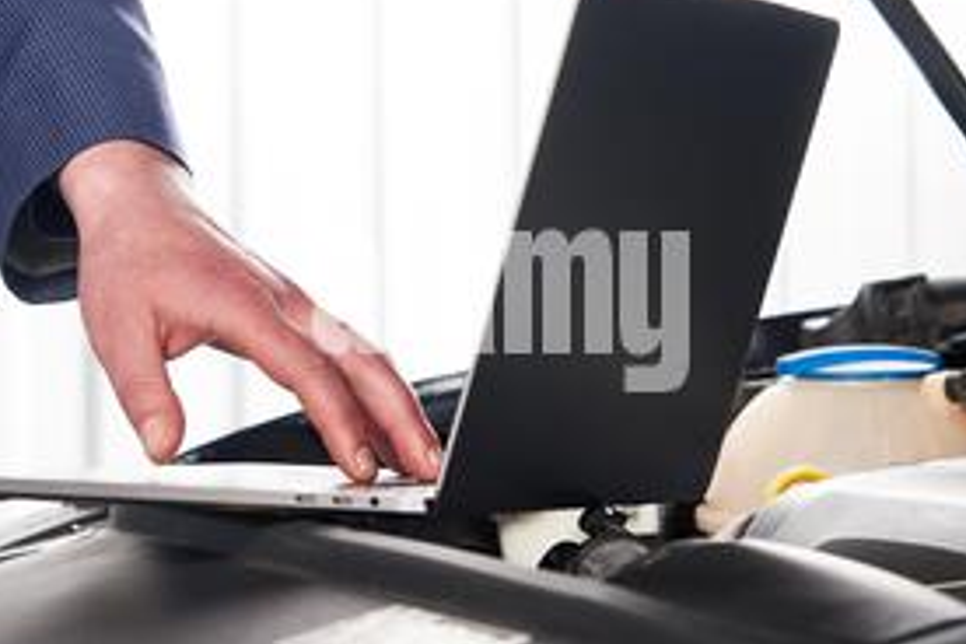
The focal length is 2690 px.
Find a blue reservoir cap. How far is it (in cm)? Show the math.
Location: (859, 362)
Opposite edges: (775, 369), (943, 362)
Apparent size = √((943 − 775)² + (369 − 362)²) = 168 px
Actual size ≈ 10.0 cm
Depth = focal length × actual size ÷ apparent size = 2690 × 10.0 ÷ 168 = 160.1 cm
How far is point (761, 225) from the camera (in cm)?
124.9
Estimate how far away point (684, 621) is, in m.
1.043
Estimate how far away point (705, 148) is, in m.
1.209
